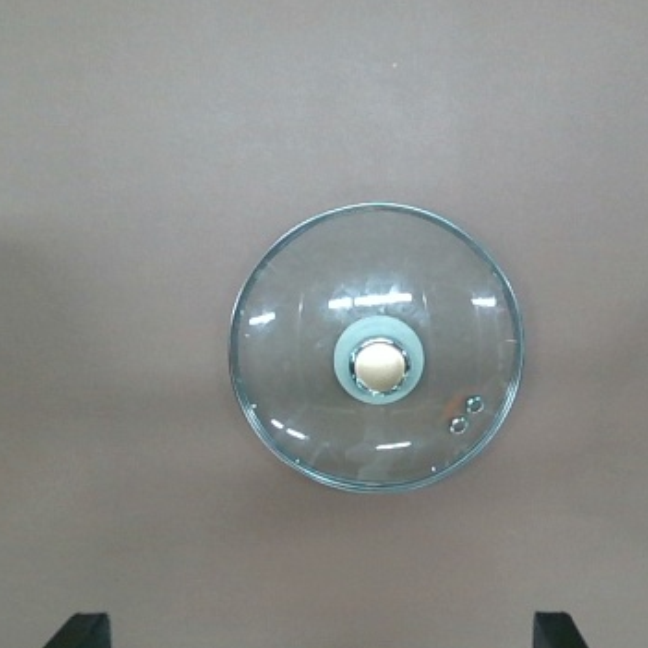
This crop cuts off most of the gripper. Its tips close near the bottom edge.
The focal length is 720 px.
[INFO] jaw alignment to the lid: Right by 0.017 m, then up by 0.035 m.
